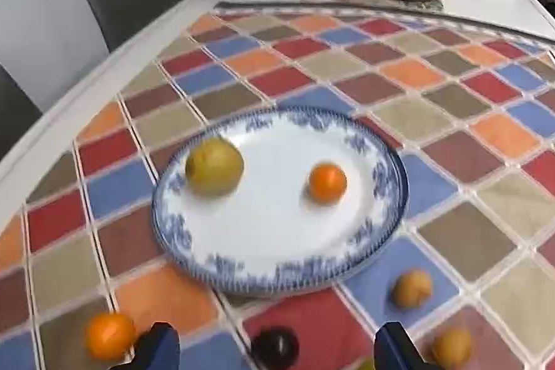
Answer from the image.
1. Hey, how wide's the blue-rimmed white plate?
About 0.215 meters
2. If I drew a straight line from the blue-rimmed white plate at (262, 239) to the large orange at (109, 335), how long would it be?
About 0.137 meters
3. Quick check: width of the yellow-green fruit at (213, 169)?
About 0.048 meters
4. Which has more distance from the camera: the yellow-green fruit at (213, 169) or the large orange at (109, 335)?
The yellow-green fruit
